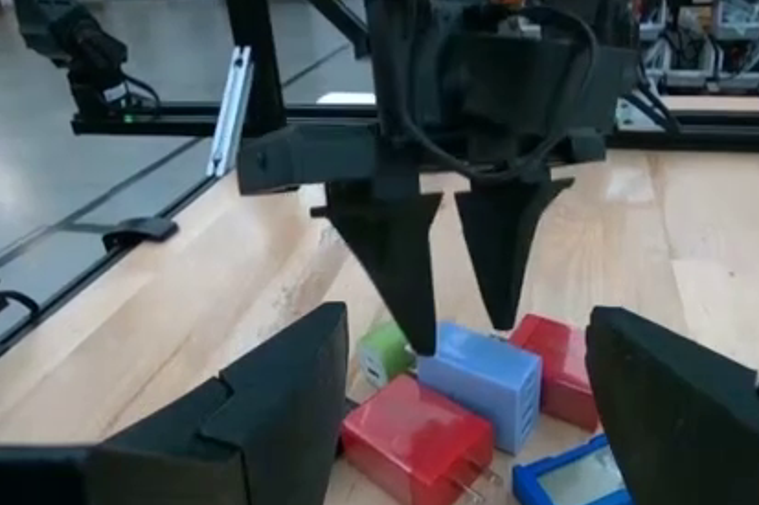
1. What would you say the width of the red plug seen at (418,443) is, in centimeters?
About 6.1 cm.
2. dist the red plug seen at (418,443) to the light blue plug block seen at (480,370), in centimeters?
About 4.4 cm.
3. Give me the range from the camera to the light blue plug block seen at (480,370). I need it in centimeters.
About 27.6 cm.
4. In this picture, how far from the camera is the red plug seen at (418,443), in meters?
About 0.262 m.
